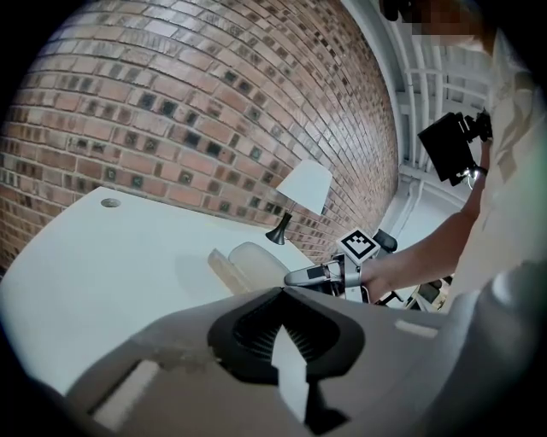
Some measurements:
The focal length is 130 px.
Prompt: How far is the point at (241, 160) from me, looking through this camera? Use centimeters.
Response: 44 centimeters

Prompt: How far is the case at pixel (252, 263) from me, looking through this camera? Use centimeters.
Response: 27 centimeters

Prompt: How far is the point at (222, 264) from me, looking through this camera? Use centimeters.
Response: 20 centimeters

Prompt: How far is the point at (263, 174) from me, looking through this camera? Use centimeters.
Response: 51 centimeters

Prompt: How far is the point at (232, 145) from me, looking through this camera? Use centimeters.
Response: 39 centimeters

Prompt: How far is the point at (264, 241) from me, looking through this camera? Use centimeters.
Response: 51 centimeters

